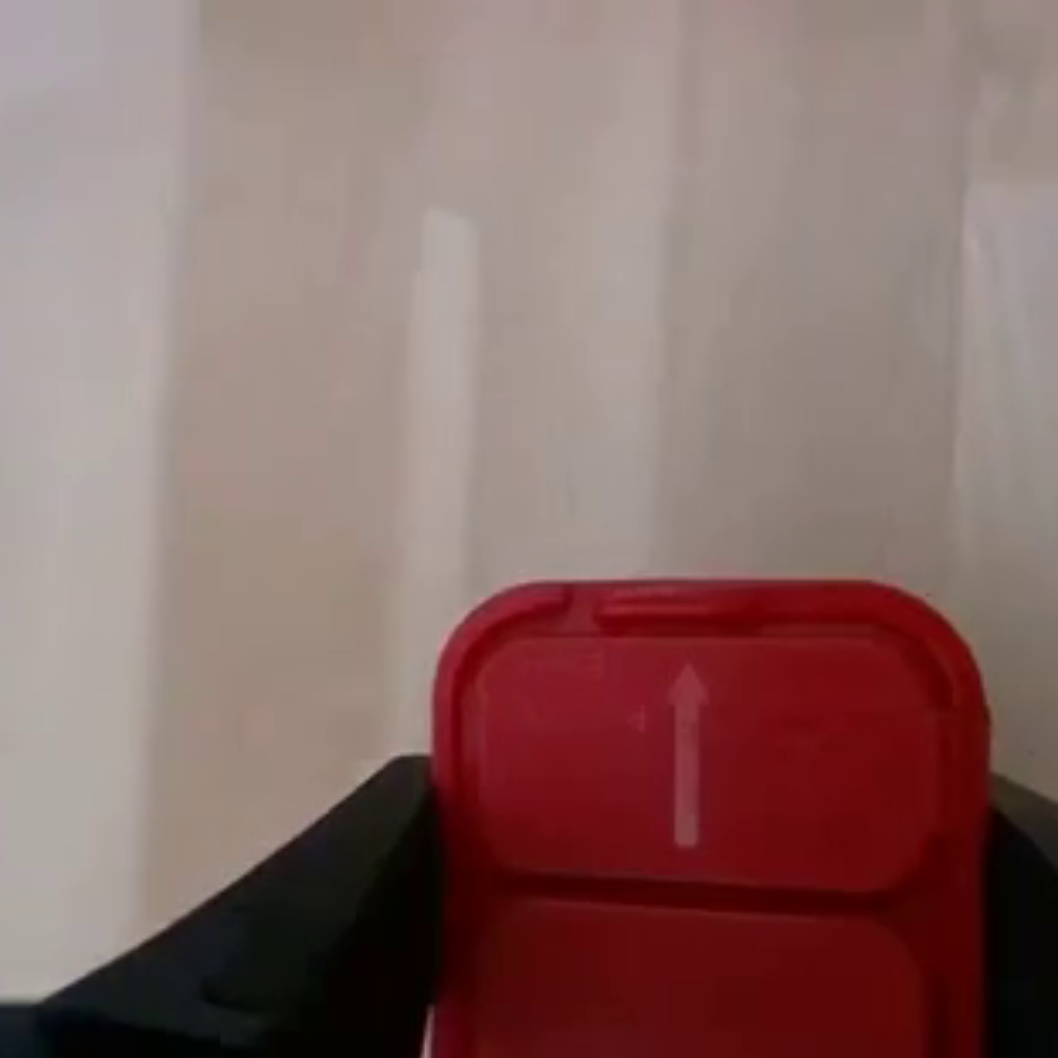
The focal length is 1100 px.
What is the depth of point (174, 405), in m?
0.21
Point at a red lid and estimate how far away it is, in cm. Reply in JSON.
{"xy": [717, 740], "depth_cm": 9.4}
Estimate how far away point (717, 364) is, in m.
0.19
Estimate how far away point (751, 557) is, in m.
0.19
